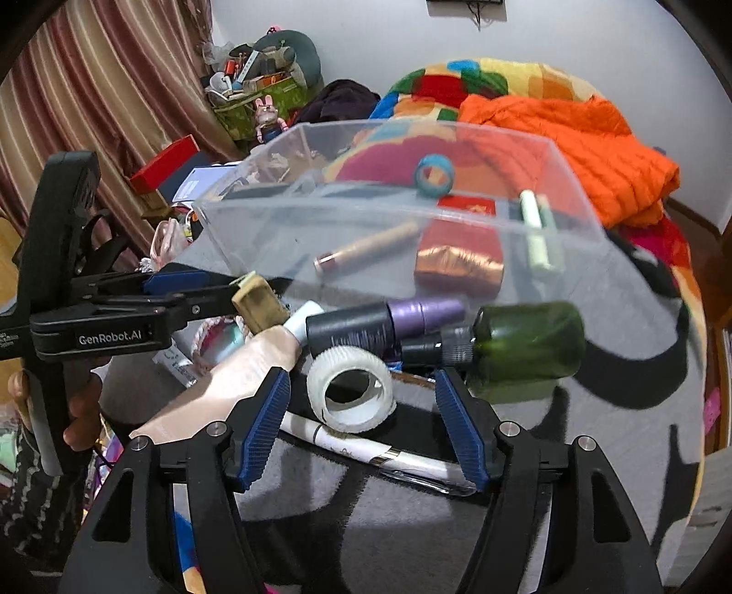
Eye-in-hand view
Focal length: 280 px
(1) I'm curious how wide the tape roll located at (359,415) is. (Unit: cm) Tell me briefly.
Solution: My estimate is 3.7 cm.
(2) Let me check the distance from the tape roll located at (359,415) to the green bottle located at (537,341). (Unit: cm) Tell me briefly.
Solution: The distance is about 8.8 cm.
(3) Guess how far the green bottle located at (537,341) is from the lens. (Unit: cm) Tell me briefly.
Solution: Around 10.8 cm.
(4) Along the viewing direction, how far away is the tape roll located at (359,415)? (Unit: cm) Tell me briefly.
Solution: Roughly 12.1 cm.
